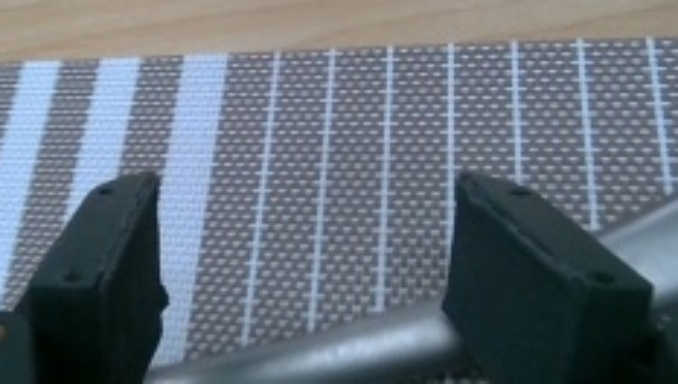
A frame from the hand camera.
In this picture, how far from the camera is the spot at <496, 251>? -> 0.086 m
How much distance separates the camera from the handle @ <336, 353>? -> 0.115 m
Along the viewing direction, how far away is the spot at <135, 210>? -> 0.087 m
